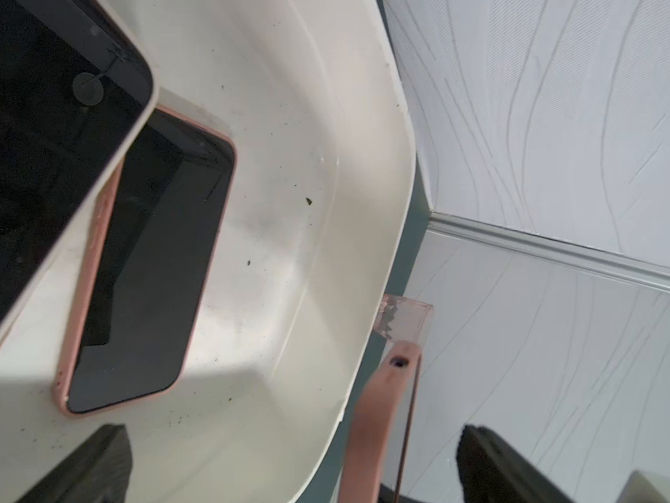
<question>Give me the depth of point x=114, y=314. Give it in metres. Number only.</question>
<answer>0.177</answer>
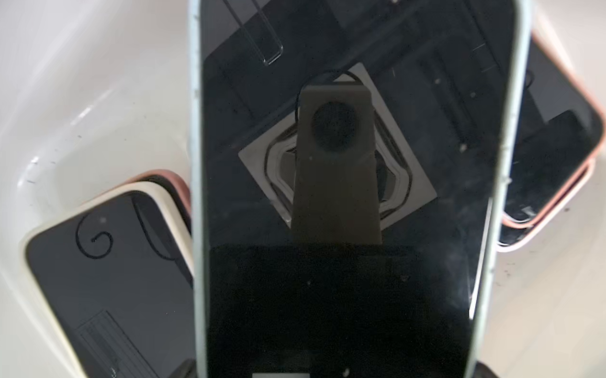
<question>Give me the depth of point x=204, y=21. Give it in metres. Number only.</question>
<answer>0.081</answer>
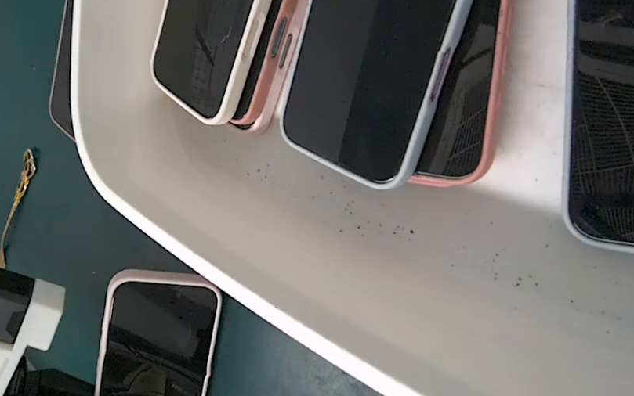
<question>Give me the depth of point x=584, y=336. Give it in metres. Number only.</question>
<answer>0.238</answer>
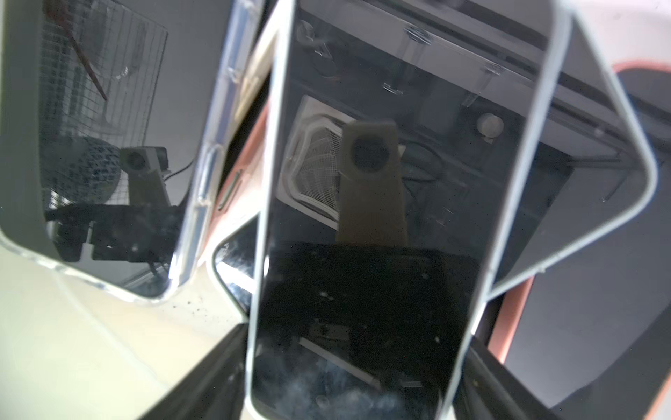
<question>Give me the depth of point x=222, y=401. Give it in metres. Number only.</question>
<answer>0.078</answer>
